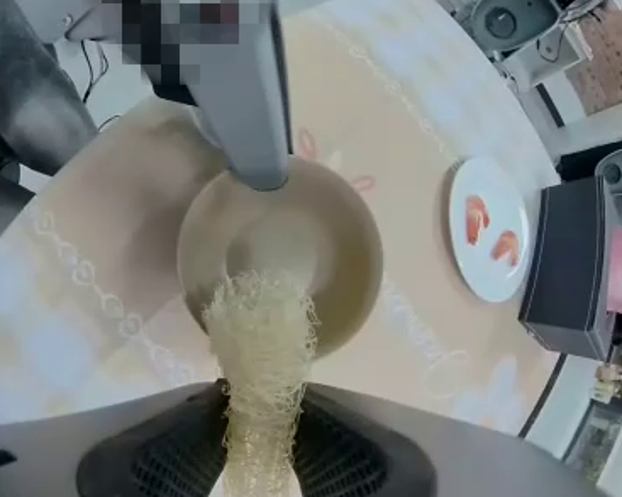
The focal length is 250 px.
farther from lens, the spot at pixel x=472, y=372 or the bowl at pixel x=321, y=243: The spot at pixel x=472, y=372
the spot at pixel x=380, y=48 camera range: 9.6 inches
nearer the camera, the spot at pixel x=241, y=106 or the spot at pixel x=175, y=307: The spot at pixel x=241, y=106
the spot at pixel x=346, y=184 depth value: 6.0 inches
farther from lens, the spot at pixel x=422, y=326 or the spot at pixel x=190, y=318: The spot at pixel x=422, y=326
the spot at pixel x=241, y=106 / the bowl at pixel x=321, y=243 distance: 4.3 inches
